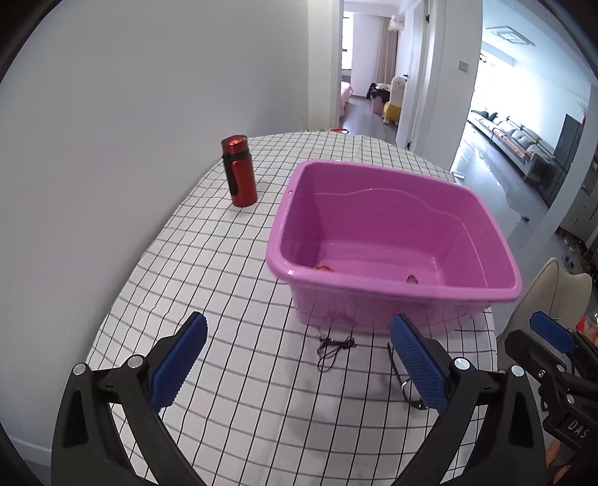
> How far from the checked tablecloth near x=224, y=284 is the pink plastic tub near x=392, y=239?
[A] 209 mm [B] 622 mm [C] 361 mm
C
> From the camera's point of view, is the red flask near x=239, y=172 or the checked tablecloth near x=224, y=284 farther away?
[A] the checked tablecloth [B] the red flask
B
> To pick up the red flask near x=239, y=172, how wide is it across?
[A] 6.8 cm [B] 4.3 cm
A
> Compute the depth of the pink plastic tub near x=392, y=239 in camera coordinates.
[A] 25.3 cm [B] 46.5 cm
B
